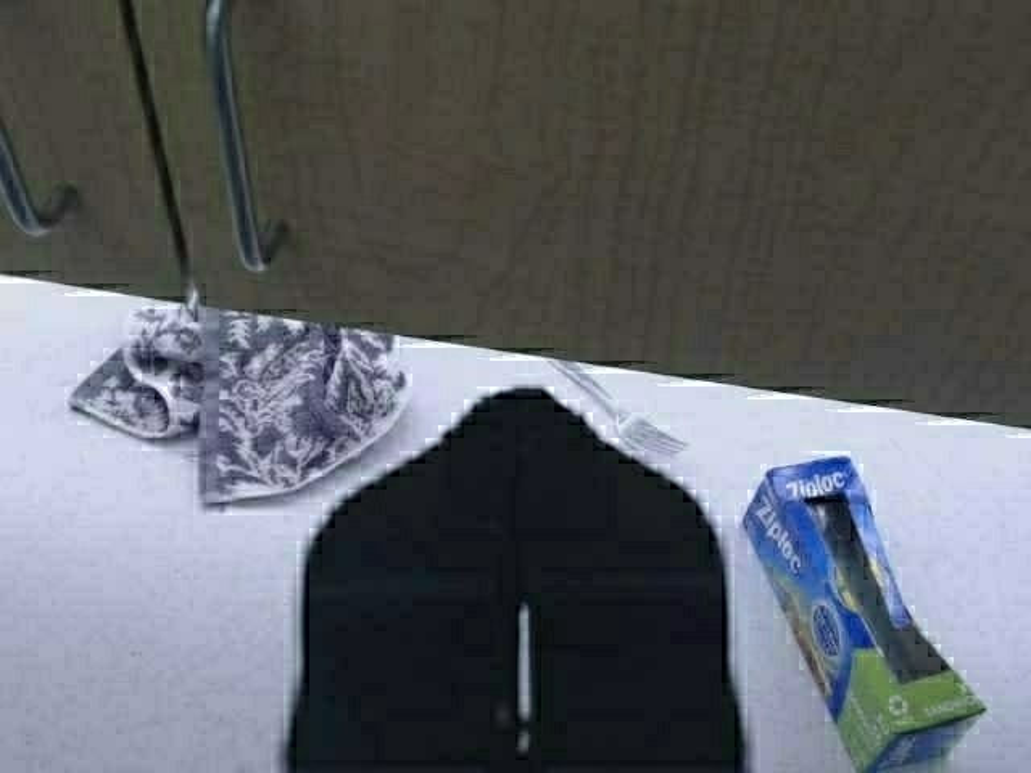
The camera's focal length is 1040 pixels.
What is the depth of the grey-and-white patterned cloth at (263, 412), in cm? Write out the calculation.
Real size ≈ 22.3 cm
Edge pixels: (77, 387), (385, 429)
Size in pixels = √((385 - 77)² + (429 - 387)²) = 311 px
Depth = focal length · real size / size in pixels = 1040 · 22.3 / 311 = 74.6 cm
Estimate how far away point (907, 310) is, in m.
0.348
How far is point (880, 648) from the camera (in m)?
0.586
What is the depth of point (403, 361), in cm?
73.6
